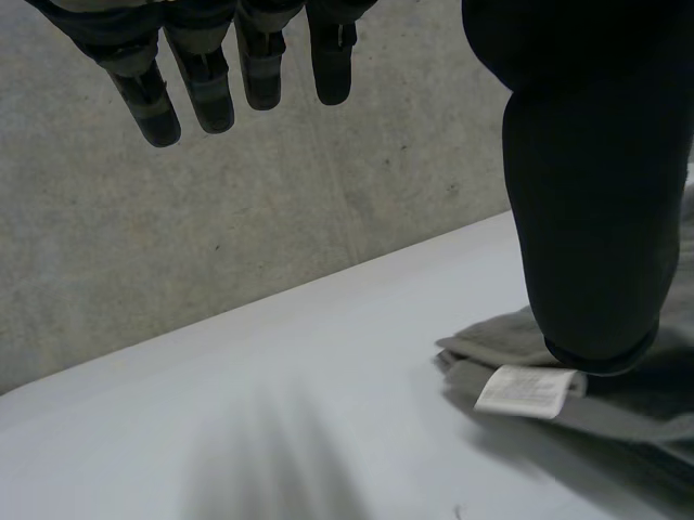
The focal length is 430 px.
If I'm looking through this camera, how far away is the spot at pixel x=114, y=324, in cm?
61.9 cm
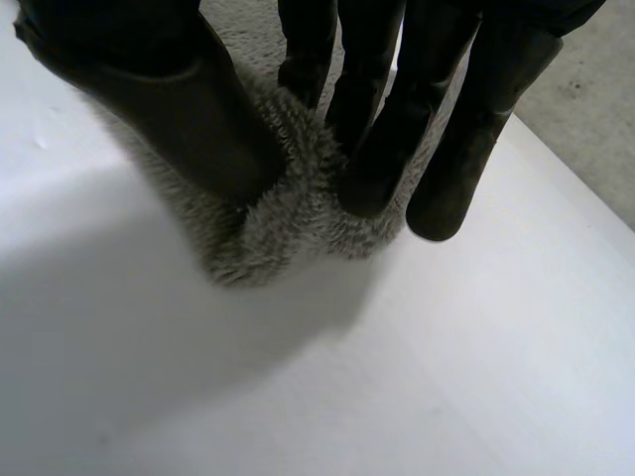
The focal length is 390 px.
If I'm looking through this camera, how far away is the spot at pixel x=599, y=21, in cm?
49.7 cm
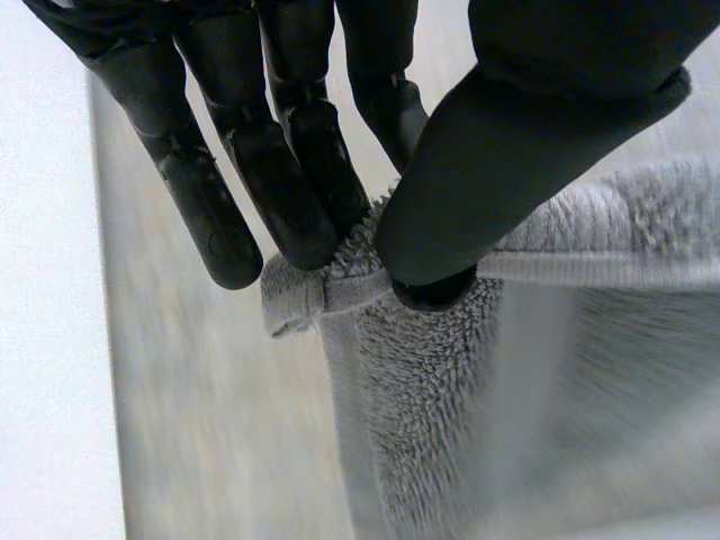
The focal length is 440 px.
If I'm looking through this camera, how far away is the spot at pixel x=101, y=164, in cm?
59.6 cm
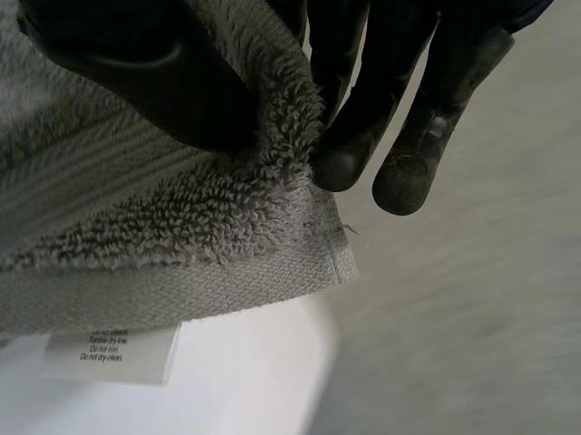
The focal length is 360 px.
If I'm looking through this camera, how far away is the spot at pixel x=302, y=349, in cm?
62.0 cm
